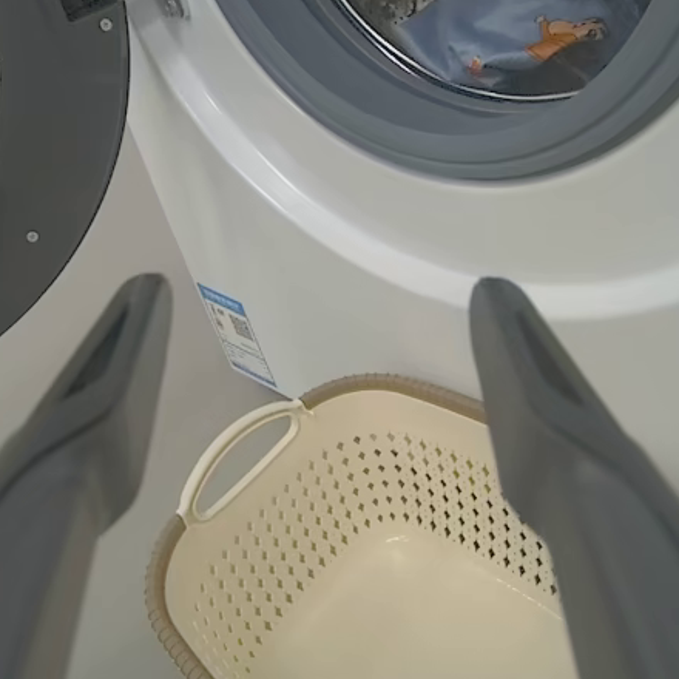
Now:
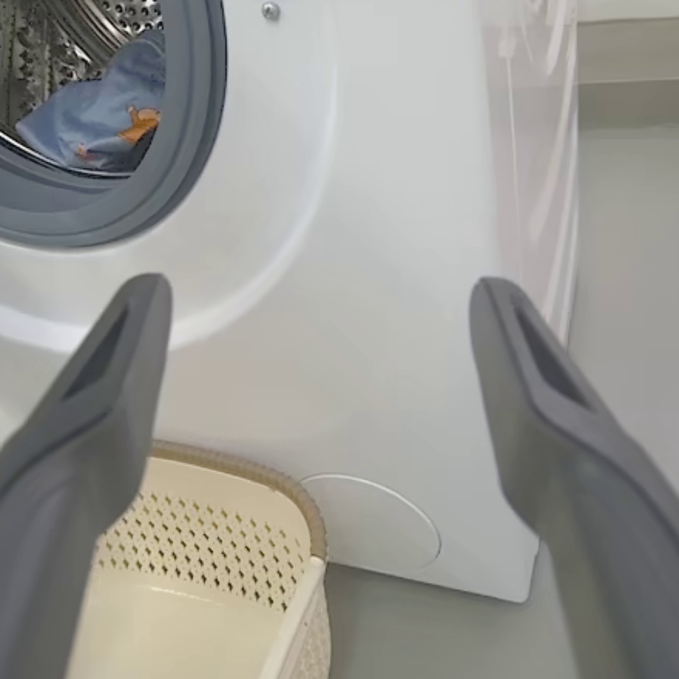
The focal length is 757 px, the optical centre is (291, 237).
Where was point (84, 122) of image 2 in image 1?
[479, 31]
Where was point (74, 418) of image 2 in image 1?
on the gripper
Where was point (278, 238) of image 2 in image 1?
out of view
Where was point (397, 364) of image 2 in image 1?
out of view
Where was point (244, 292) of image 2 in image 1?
out of view
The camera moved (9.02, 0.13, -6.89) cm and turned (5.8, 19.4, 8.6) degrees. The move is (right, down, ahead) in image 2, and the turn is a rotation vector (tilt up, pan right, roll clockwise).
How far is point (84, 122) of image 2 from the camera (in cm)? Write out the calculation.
Same point in image 1: (479, 31)
Lens distortion: small
With the camera's turn undone = (479, 31) rotated by (-5.8, -19.4, -8.6) degrees = (192, 109)
Parallax in x = 192 − 84 = 108 px
Pixels from centre = 192 − 291 = -99 px
Depth = (focal length × move right − pixels from centre × move ahead) ÷ parallax = (757 × 9.02 − (-99) × (-6.89)) ÷ 108 = (6828.14 − 682.11) ÷ 108 = 6146.03 ÷ 108 = 56.9 cm
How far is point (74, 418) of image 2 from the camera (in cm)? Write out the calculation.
Same point in image 1: it moves with the camera, so can't triangulate
Depth ≈ 8.1 cm
